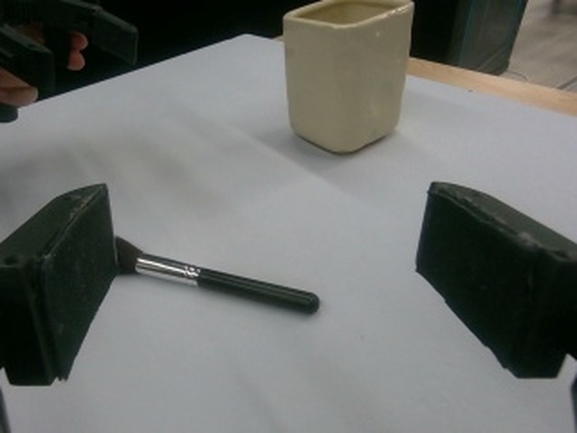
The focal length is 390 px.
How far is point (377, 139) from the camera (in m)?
0.356
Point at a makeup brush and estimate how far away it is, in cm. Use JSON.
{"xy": [143, 264], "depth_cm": 25.7}
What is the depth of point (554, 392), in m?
0.169
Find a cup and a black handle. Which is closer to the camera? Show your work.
Cup: pixel (345, 35), depth ≈ 27.6 cm
Black handle: pixel (278, 294), depth ≈ 22.4 cm
Compare the depths: 22.4 < 27.6
Answer: black handle
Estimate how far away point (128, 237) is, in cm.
29.6
